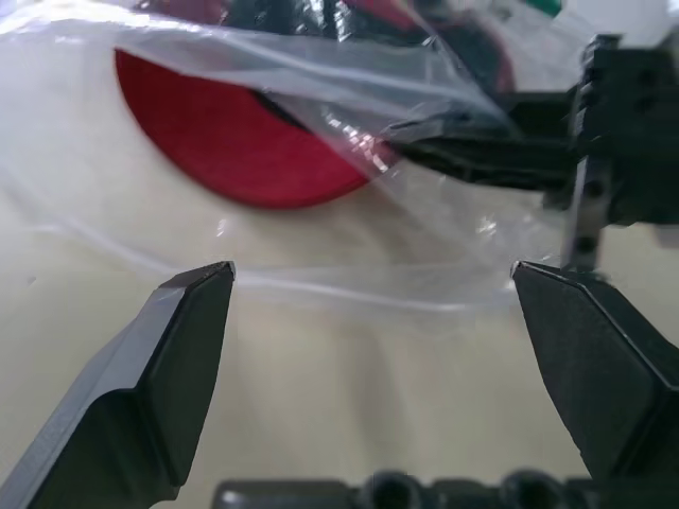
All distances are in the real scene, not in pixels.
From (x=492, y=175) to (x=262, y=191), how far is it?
9.7 centimetres

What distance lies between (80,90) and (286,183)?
102 mm

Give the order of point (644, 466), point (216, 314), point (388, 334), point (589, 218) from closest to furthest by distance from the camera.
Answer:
point (644, 466) → point (216, 314) → point (589, 218) → point (388, 334)

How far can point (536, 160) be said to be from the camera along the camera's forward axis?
5.77 inches

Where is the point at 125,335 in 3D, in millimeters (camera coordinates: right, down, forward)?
(-34, 13, 66)

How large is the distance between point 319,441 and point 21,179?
14.3cm

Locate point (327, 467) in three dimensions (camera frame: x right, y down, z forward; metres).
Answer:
(-0.004, 0.068, 0.134)

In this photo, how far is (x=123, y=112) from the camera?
189mm

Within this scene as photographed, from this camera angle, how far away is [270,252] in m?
0.179

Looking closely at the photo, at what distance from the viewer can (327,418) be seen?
0.474 feet

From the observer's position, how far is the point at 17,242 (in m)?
0.138

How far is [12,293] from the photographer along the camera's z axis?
0.422ft

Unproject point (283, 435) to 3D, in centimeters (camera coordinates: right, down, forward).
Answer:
(-1.8, 5.8, 13.4)

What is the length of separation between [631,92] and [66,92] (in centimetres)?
22.1

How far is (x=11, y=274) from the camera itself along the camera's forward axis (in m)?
0.132

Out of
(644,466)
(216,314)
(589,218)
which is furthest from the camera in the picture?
(589,218)

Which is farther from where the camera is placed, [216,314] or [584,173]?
[584,173]

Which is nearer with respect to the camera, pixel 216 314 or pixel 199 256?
pixel 216 314

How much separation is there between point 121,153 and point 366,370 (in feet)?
0.450

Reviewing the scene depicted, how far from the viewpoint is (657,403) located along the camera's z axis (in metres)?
0.059

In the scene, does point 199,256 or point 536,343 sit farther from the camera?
point 199,256

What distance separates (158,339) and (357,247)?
0.465 ft

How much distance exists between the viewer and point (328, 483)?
0.062 metres
